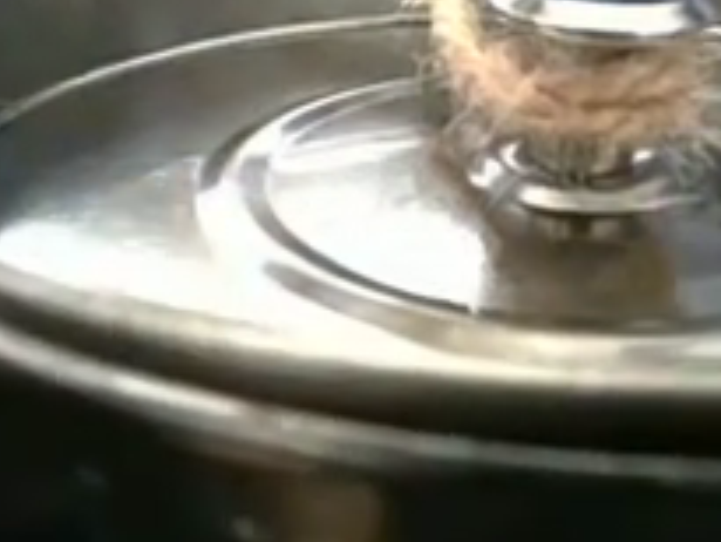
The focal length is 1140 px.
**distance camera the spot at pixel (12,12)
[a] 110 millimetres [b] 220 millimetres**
a

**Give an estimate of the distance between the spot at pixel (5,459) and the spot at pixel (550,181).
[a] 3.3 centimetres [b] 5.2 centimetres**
b

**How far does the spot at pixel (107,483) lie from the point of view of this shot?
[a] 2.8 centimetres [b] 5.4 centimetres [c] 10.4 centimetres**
b

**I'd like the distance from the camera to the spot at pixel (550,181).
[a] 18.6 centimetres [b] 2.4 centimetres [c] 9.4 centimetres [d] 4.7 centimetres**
c

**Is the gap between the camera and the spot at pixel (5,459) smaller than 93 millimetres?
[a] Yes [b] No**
a

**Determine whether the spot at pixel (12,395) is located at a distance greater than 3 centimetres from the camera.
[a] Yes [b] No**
a

